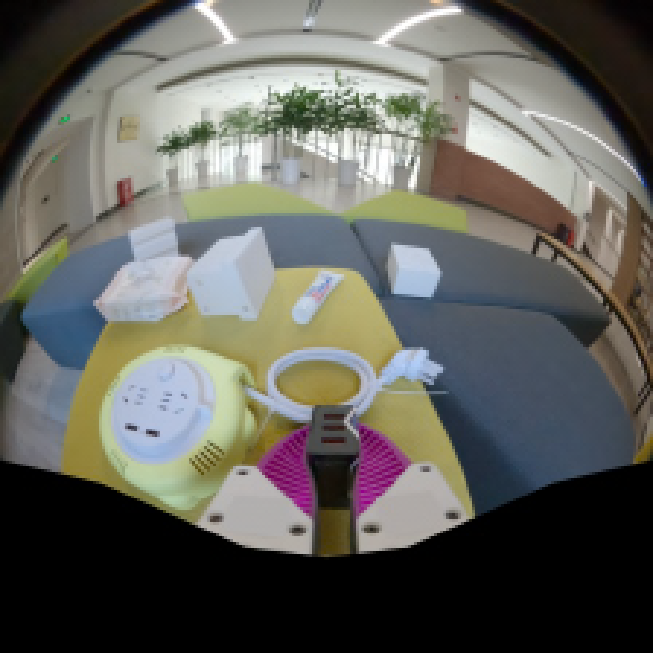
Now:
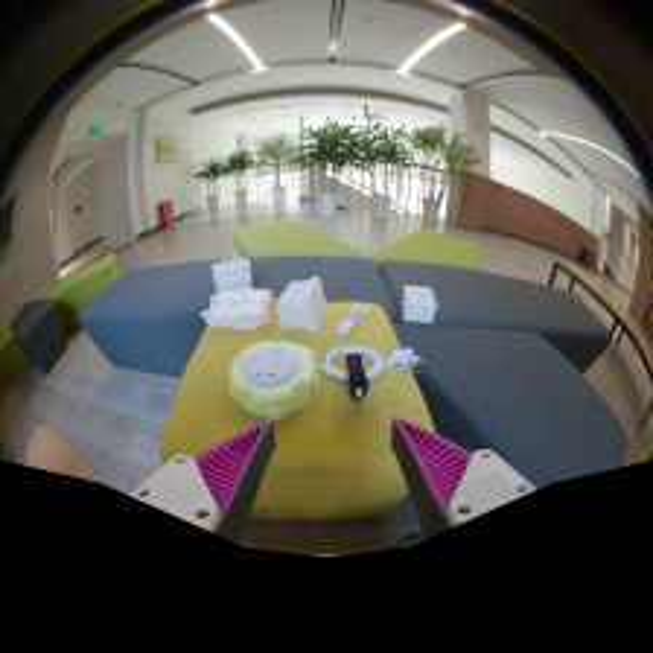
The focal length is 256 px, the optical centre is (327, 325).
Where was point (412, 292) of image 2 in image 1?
[403, 254]
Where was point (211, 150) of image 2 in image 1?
[174, 124]
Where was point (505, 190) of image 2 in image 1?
[482, 161]
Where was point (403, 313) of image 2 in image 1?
[391, 283]
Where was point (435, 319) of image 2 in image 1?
[436, 292]
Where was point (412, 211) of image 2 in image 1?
[380, 179]
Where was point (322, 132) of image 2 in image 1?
[288, 97]
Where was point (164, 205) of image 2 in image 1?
[124, 183]
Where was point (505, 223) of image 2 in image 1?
[480, 193]
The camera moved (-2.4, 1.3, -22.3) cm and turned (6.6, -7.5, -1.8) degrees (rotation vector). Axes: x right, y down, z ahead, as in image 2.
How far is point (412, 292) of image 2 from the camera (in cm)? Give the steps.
In image 1: (403, 254)
Lens distortion: small
Without the rotation = (403, 254) rotated by (-6.6, 7.5, 1.8) degrees = (441, 285)
Parallax in x = 441 - 412 = 29 px
Pixels from centre = 441 - 327 = 114 px
Depth = (focal length * move right - pixels from centre * move ahead) / parallax = (256 * (-2.4) - 114 * (-22.3)) / 29 = (-614.4 - (-2542.2)) / 29 = 1927.8 / 29 = 66.5 cm
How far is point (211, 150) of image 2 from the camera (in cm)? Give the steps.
In image 1: (174, 124)
Lens distortion: too large to triangulate
Depth by eye ≈ 503.9 cm
